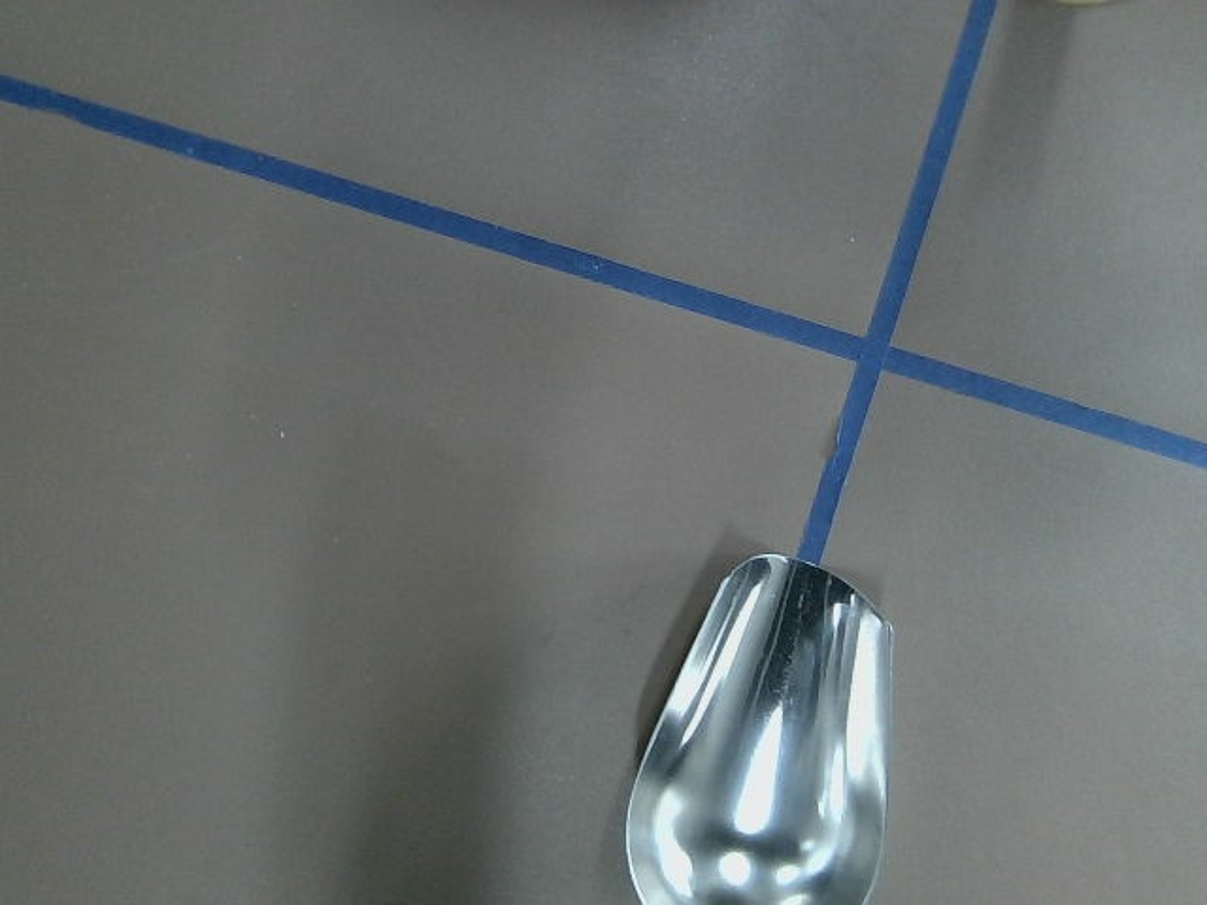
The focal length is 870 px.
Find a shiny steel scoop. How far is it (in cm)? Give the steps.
Location: (757, 806)
Edges: (657, 727), (887, 738)
Size in the image = sqrt((887 - 657)^2 + (738 - 727)^2) = 230 px
True size ≈ 9.1 cm
Depth = focal length * true size / size in the image = 870 * 9.1 / 230 = 34.4 cm
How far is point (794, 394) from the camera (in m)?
0.356
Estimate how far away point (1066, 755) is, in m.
0.362
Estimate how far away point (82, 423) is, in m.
0.352
